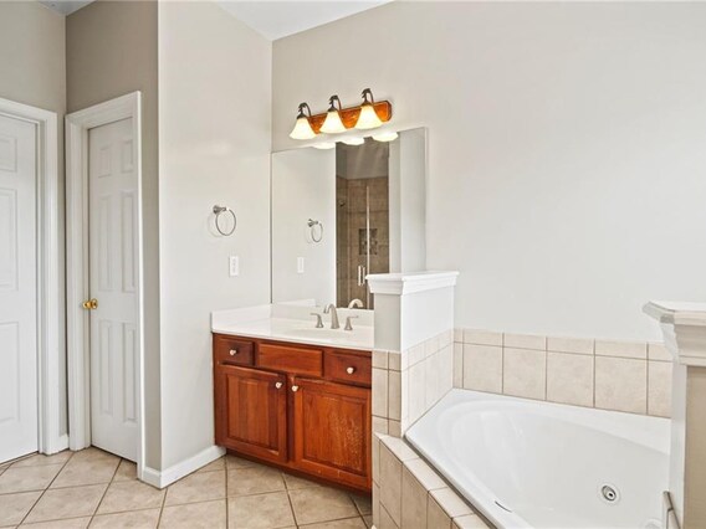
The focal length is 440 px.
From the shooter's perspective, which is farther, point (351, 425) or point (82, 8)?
point (82, 8)

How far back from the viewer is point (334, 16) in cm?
274

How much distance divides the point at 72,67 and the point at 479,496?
3.16 metres

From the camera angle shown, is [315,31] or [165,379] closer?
[165,379]

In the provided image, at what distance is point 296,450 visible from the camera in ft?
7.56

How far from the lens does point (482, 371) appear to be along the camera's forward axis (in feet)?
7.78

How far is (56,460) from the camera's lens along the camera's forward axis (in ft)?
8.30

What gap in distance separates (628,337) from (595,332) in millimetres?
130

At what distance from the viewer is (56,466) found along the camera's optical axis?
2.45 meters

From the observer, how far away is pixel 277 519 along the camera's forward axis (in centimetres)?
202

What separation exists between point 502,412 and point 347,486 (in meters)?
0.84

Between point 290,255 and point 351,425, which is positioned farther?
point 290,255

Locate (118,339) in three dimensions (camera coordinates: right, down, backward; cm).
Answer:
(-139, 45, -255)

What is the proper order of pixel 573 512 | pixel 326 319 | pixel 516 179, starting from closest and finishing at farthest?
pixel 573 512
pixel 516 179
pixel 326 319

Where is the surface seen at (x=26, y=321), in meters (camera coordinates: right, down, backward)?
(-1.96, 0.34, -2.56)

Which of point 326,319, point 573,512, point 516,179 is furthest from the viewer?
point 326,319

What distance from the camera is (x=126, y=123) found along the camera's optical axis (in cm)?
252

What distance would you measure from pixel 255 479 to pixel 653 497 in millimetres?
1817

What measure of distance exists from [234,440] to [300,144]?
1911 millimetres

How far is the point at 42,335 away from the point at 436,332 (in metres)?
2.34

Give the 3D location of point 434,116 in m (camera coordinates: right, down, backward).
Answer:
(0.46, -0.84, -2.49)

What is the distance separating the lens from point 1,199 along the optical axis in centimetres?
244

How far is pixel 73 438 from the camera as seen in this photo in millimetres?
2659
